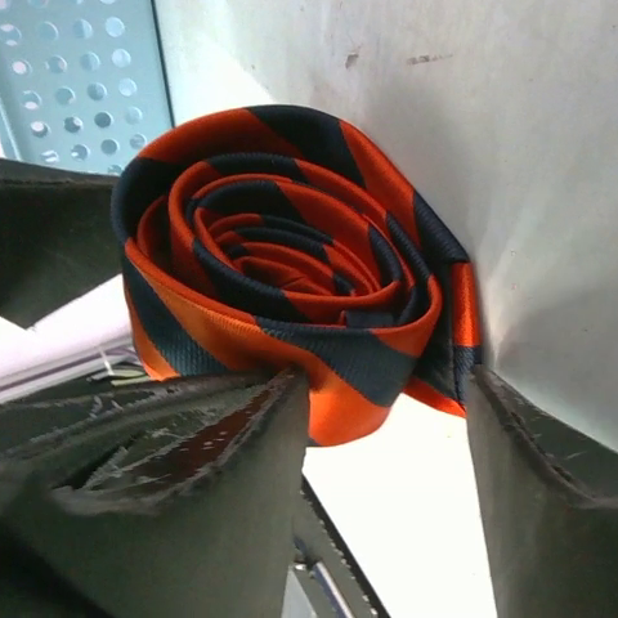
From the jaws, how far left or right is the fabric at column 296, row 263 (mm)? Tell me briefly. Just about 24 mm to the left.
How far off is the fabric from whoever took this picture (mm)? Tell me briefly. It's about 155 mm away.
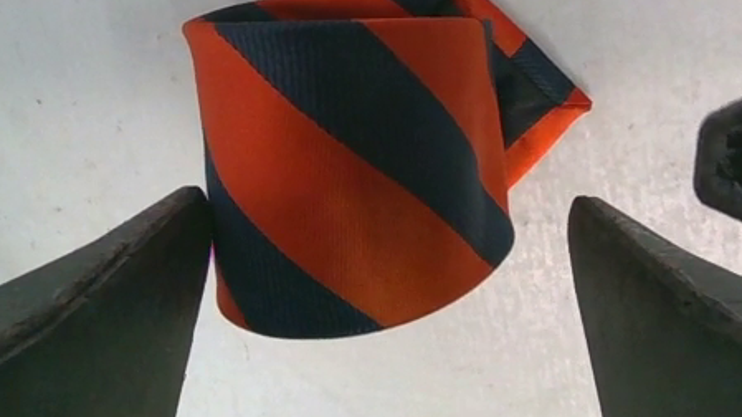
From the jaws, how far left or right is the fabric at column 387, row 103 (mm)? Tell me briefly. Just about 1 mm to the right.
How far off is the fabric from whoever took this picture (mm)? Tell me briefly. It's about 130 mm away.
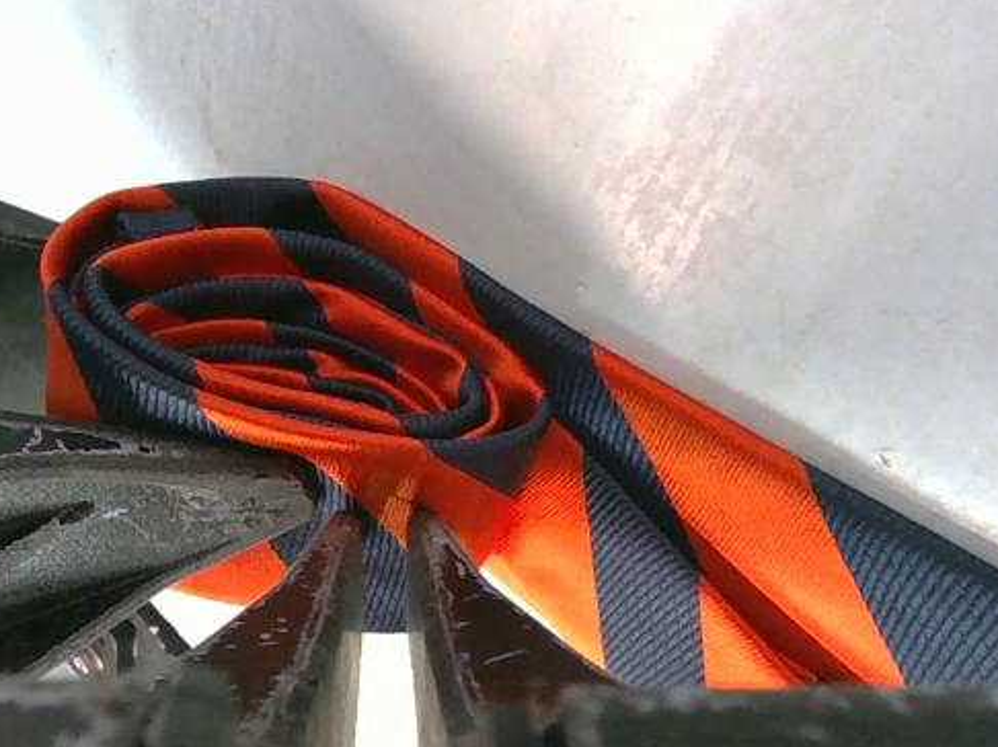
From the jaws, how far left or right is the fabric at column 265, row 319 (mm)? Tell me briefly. Just about 19 mm to the left.
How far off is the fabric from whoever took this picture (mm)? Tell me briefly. It's about 148 mm away.
